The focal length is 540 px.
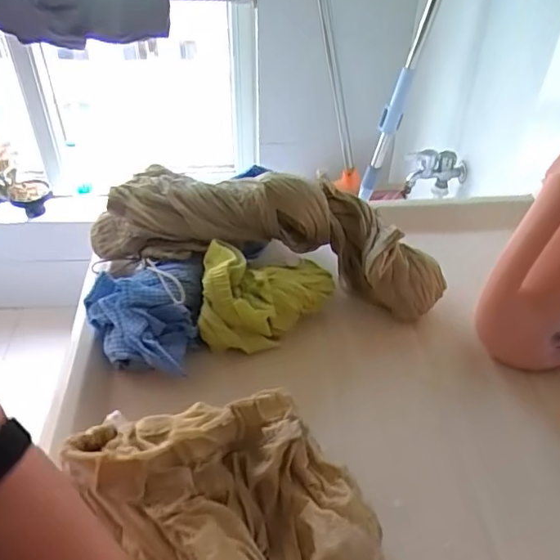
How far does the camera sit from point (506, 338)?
18.95 inches

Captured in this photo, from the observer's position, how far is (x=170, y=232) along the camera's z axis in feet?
1.781

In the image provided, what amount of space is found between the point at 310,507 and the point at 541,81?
3.696 feet

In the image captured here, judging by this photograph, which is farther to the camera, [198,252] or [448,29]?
[448,29]

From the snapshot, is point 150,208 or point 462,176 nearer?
point 150,208

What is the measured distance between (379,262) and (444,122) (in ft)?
2.405

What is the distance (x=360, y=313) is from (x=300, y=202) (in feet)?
0.455

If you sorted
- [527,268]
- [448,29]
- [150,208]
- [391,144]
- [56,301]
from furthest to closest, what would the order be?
1. [56,301]
2. [391,144]
3. [448,29]
4. [150,208]
5. [527,268]

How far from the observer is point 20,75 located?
1411 mm

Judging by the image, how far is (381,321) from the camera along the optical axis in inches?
22.68

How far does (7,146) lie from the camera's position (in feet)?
4.929

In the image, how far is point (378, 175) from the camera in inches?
45.87

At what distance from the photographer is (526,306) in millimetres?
456

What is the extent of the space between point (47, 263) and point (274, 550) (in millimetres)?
1574

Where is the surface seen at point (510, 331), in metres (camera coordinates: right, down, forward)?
(0.204, 0.046, 0.475)

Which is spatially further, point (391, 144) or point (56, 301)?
point (56, 301)

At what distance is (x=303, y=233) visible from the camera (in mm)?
545

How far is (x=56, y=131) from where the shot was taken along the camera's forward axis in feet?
5.032

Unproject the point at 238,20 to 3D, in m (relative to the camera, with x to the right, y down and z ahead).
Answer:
(-0.115, -0.716, 1.483)

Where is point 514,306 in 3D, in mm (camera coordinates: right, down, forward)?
(201, 23, 459)

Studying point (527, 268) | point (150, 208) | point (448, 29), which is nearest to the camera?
point (527, 268)

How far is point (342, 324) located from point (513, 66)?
2.722ft

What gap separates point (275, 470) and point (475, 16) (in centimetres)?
94.4
